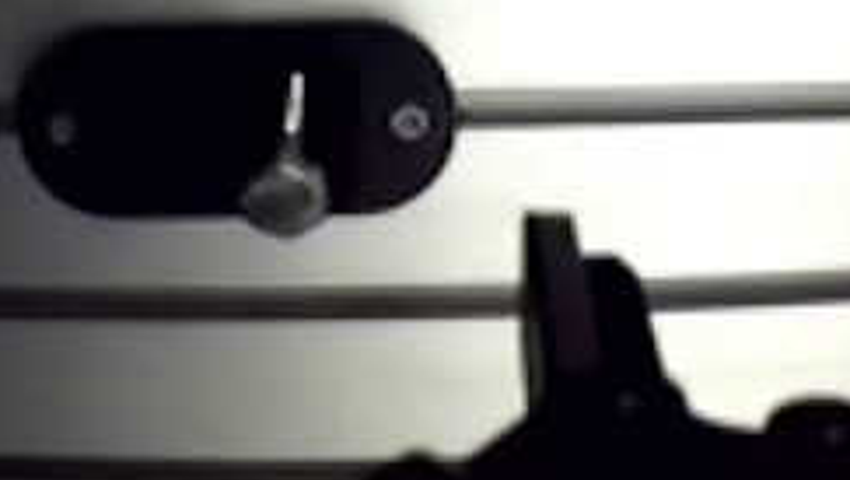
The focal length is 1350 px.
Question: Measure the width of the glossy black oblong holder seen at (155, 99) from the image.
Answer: 4.3 centimeters

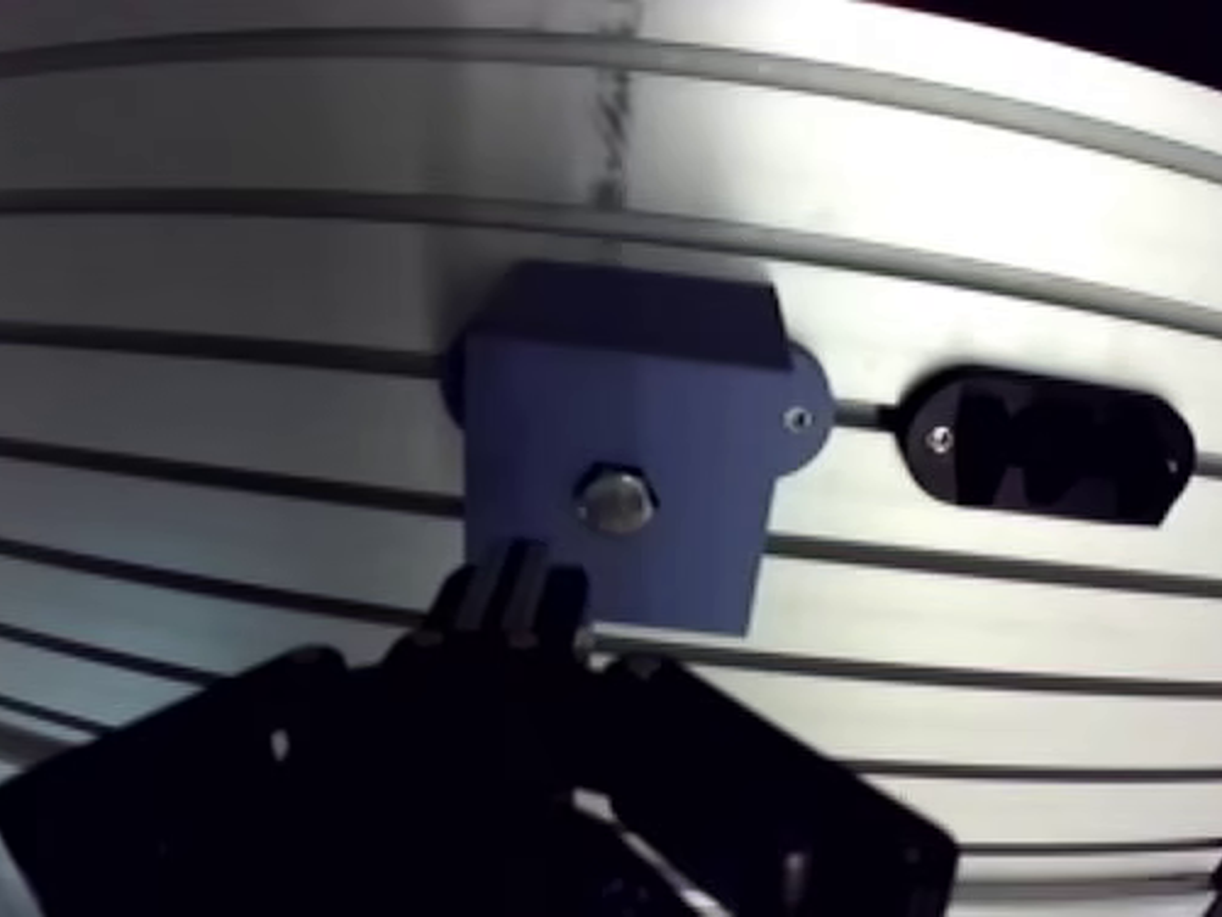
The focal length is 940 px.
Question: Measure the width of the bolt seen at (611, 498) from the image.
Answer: 1.8 centimeters

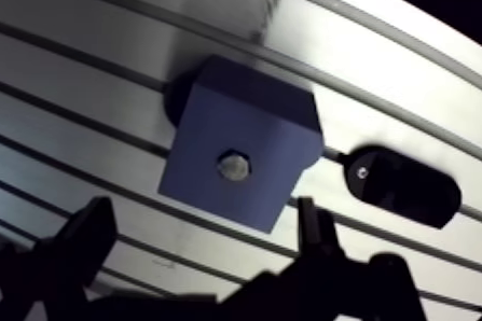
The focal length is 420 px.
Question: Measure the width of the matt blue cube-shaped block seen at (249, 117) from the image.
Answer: 7.4 centimeters

